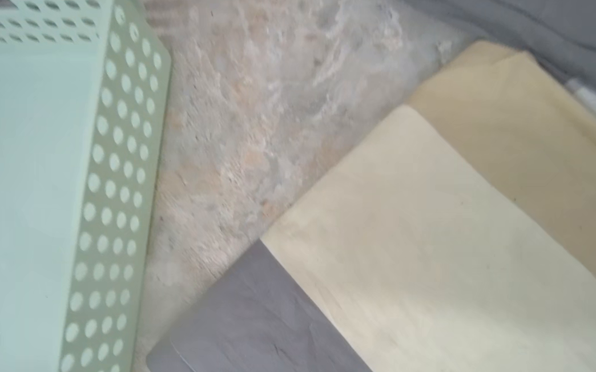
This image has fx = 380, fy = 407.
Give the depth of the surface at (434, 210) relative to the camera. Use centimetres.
23.2 centimetres.

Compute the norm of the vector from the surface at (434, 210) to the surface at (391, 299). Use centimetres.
5.5 centimetres.

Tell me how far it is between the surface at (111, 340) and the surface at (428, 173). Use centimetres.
21.6 centimetres.

